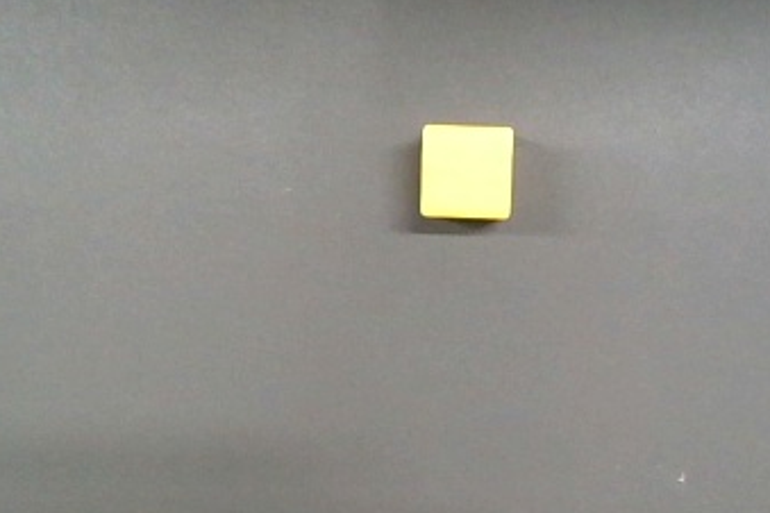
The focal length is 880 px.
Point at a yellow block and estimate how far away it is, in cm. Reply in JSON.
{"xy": [466, 162], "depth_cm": 48.0}
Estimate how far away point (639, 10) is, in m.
0.515
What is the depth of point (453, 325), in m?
0.550
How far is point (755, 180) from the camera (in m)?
0.528
